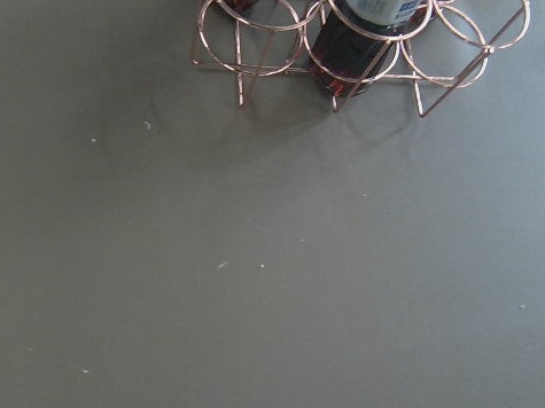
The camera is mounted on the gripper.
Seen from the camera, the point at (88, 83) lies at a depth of eighteen inches.
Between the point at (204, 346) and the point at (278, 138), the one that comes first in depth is the point at (204, 346).
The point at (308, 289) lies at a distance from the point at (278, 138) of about five inches.
